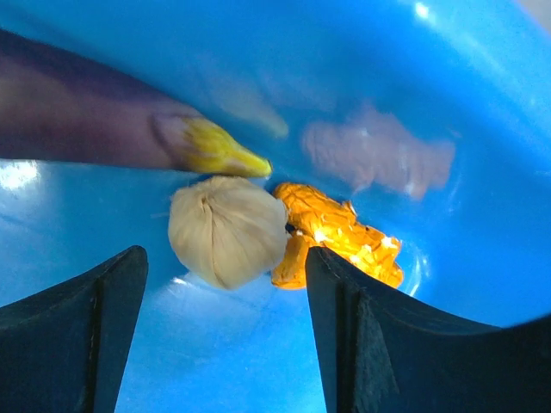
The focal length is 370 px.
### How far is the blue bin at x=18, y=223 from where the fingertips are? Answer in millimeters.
Approximately 85 mm.

